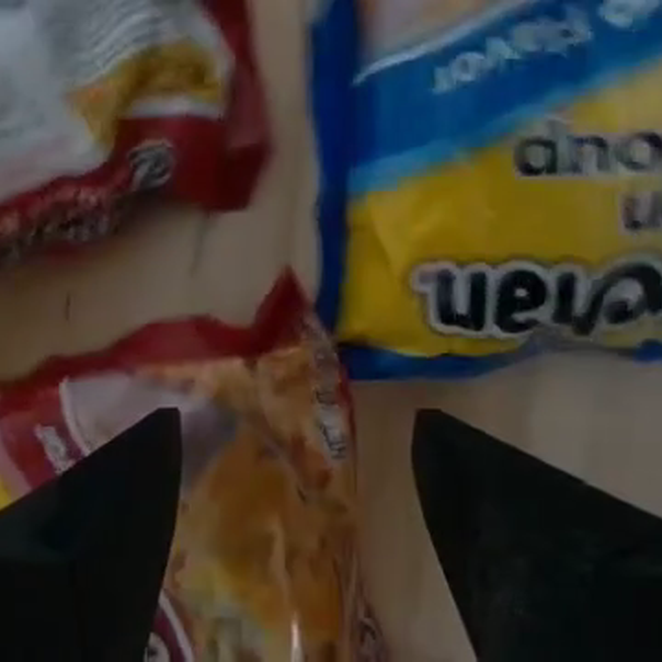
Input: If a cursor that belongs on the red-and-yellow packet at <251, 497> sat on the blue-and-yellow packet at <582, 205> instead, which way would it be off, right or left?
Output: Right
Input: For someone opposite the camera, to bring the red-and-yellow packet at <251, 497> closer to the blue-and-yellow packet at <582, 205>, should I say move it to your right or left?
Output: Left
